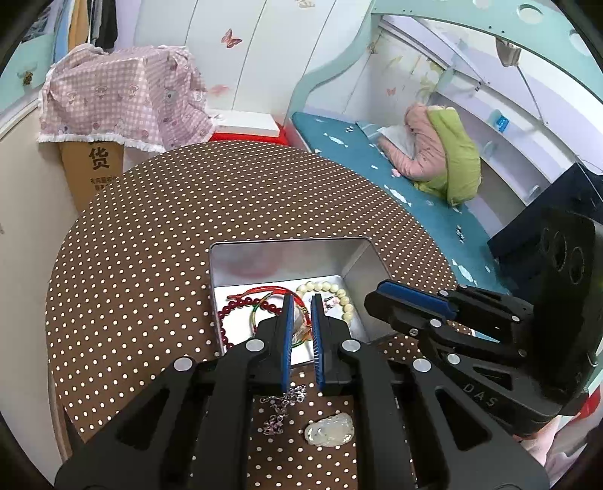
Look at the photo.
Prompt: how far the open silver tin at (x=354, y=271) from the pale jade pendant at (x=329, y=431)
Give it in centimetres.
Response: 15.4 cm.

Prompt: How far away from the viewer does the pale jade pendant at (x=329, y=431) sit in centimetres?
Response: 13.7 cm.

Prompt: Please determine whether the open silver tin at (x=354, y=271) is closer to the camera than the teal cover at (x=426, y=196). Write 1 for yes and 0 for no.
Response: 1

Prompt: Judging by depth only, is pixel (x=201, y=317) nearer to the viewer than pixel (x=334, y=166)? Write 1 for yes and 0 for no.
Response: 1

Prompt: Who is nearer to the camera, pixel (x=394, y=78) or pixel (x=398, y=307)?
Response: Pixel (x=398, y=307).

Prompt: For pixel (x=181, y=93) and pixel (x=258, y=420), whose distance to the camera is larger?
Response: Pixel (x=181, y=93).

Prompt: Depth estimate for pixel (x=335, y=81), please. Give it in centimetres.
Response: 128.7 cm.

